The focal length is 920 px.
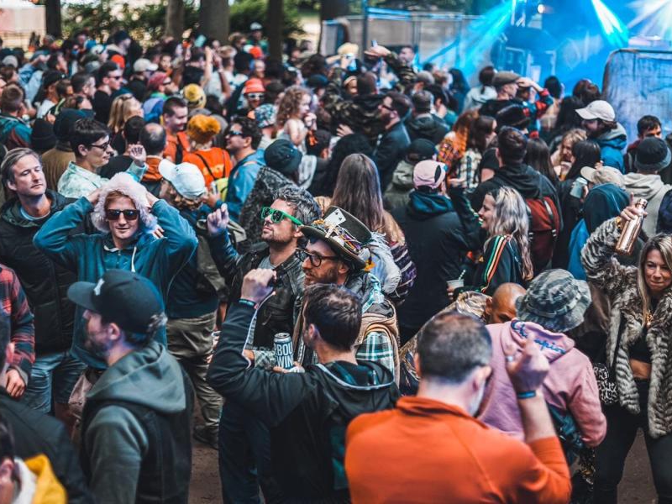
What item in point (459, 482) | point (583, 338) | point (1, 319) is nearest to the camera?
point (459, 482)

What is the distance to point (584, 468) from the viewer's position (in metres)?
4.86

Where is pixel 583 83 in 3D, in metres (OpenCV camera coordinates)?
(3.15, -2.14, 11.71)

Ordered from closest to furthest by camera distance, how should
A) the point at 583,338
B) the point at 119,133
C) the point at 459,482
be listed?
the point at 459,482, the point at 583,338, the point at 119,133

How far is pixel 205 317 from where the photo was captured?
6.34m

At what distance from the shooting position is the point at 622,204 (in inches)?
275

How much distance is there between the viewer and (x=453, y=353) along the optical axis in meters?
3.03

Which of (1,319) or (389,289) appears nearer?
(1,319)

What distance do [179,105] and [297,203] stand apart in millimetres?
4051

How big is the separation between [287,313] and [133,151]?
2690 mm

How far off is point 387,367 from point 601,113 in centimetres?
548

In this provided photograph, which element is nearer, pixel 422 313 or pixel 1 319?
pixel 1 319

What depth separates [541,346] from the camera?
3932 mm

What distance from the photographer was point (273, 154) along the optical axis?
7233mm

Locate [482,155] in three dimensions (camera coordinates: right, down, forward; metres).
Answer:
(1.42, -0.93, 8.93)

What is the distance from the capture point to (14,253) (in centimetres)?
548

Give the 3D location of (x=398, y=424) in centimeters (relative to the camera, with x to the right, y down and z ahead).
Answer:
(21, 57, 301)

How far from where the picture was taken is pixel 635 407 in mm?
4864

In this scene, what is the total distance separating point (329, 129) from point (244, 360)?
22.7 feet

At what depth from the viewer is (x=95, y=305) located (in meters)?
3.52

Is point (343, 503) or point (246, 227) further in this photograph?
point (246, 227)

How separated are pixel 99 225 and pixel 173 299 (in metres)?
1.12

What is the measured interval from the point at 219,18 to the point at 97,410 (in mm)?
18997
